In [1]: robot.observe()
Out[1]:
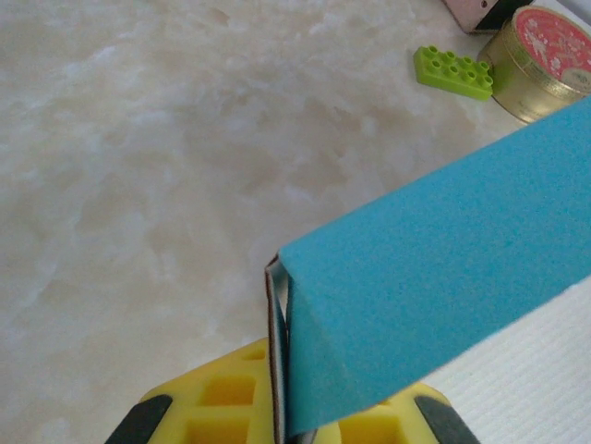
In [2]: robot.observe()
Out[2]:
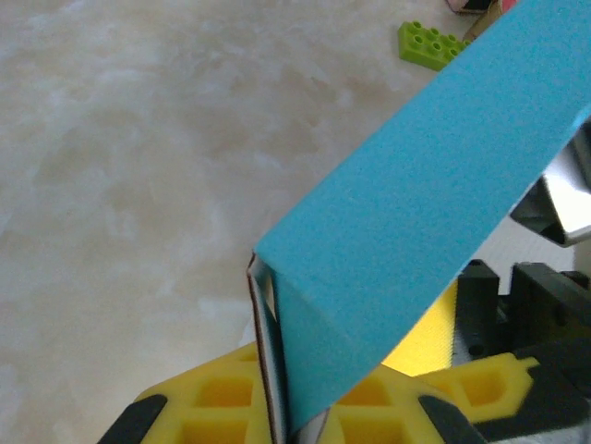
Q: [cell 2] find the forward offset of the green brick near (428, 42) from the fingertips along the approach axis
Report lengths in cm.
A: 24.9
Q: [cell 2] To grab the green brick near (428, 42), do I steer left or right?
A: right
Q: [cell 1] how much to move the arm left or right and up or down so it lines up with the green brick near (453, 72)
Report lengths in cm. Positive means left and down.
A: -12.4, -5.5
